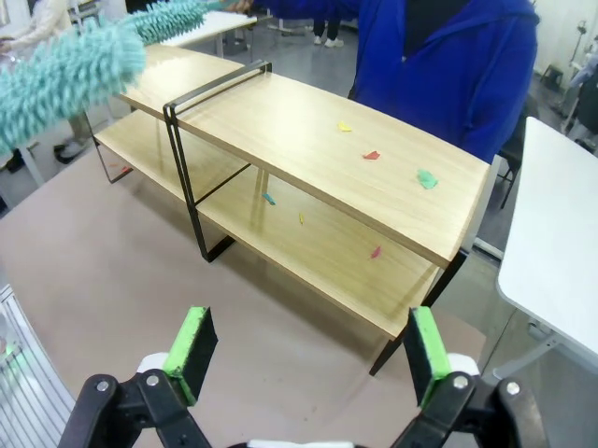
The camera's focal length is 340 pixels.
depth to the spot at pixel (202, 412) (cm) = 49.1
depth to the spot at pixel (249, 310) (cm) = 62.5
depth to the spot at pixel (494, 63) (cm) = 47.1
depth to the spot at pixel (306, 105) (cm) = 46.3
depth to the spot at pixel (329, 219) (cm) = 56.9
